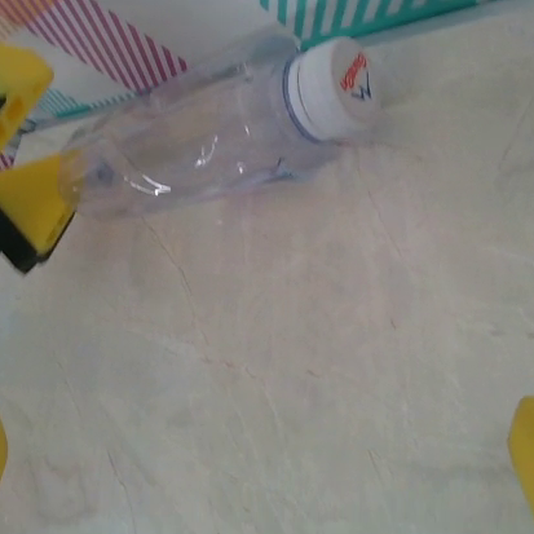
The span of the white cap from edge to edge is 30 mm.
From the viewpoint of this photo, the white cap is 163 mm away.
